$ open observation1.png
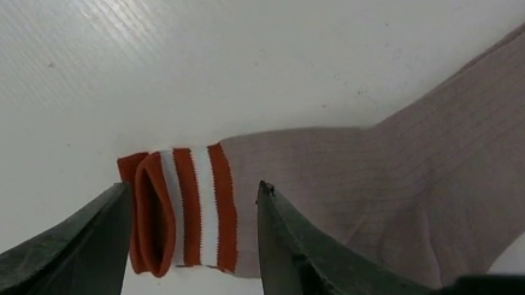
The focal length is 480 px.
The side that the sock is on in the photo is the right.
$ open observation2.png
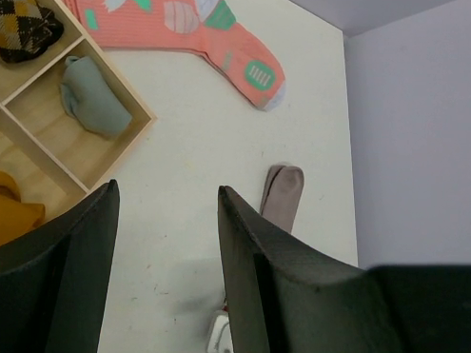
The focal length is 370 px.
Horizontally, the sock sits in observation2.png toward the left.
